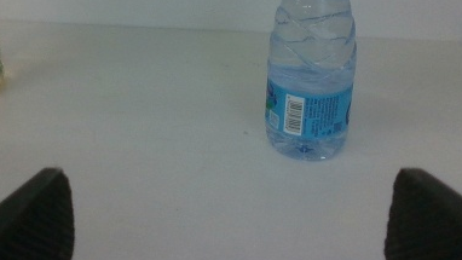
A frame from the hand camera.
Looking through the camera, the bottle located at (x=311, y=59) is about 15.1 inches away.
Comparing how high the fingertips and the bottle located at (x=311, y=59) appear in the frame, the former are lower.
